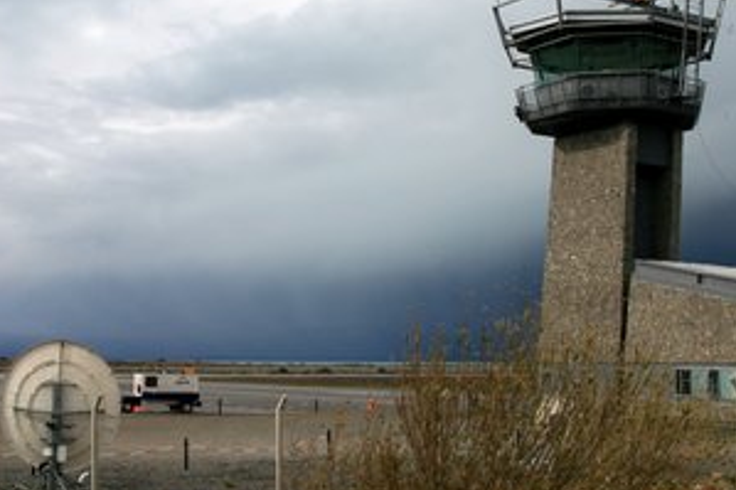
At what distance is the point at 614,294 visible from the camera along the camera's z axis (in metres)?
42.2

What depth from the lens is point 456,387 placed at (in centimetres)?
930

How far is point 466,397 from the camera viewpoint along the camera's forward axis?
9.22 metres

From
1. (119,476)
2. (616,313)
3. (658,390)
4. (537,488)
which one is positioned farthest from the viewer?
(616,313)

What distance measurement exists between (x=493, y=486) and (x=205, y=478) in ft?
47.9

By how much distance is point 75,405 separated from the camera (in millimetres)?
18654

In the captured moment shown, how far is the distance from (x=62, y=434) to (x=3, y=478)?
16.6ft

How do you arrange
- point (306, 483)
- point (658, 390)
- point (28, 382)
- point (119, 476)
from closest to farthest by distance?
1. point (306, 483)
2. point (658, 390)
3. point (28, 382)
4. point (119, 476)

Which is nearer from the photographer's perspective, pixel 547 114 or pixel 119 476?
pixel 119 476

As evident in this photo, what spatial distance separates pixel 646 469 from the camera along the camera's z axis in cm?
1259

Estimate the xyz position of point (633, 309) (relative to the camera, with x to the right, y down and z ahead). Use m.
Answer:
(9.81, 2.37, 41.50)

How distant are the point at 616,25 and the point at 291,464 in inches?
1057

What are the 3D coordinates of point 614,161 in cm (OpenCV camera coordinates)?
(933, -316, 4283)

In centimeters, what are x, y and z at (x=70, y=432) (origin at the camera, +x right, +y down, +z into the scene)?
(-491, 309, 1859)

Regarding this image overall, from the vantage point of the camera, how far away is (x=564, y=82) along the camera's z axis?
43631mm

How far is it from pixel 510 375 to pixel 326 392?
228ft

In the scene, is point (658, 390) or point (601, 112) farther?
point (601, 112)

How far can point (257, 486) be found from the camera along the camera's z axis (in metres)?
21.7

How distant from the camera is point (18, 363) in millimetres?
18717

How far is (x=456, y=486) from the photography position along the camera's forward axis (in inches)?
361

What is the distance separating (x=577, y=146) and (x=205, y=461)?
2323 cm

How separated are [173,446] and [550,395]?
77.8 ft

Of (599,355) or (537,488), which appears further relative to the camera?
(599,355)
